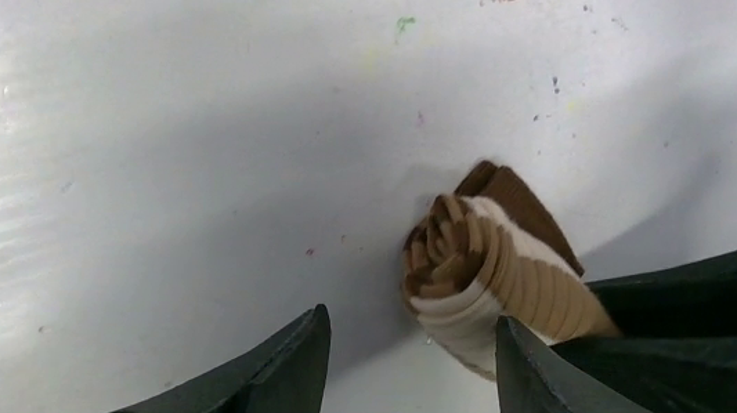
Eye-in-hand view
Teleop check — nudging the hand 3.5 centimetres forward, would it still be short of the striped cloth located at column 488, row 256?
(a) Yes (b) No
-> b
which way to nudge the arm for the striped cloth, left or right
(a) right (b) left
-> a
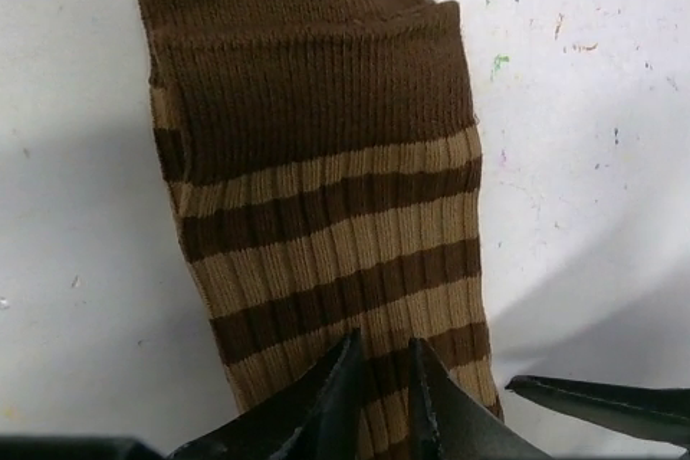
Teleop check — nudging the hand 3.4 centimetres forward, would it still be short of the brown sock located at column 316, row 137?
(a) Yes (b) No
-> b
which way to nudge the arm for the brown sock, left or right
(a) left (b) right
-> a
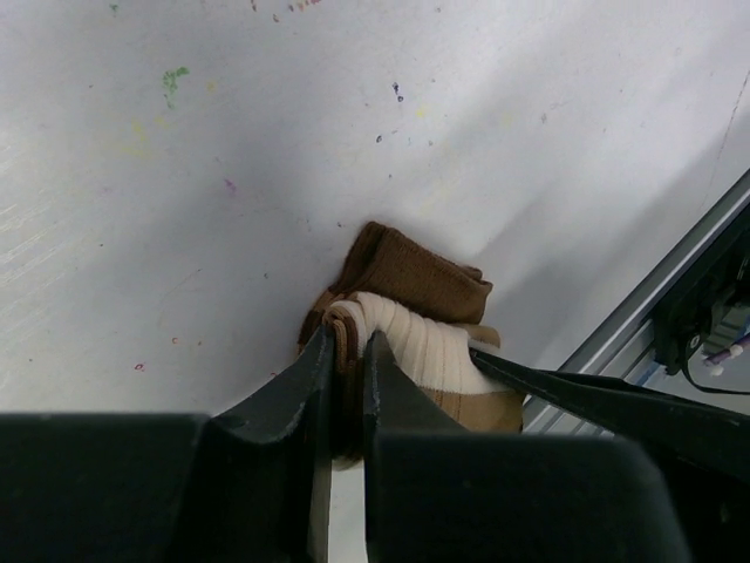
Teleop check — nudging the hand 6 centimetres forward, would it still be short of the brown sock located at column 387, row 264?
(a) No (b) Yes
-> a
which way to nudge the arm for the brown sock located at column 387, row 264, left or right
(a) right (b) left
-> a
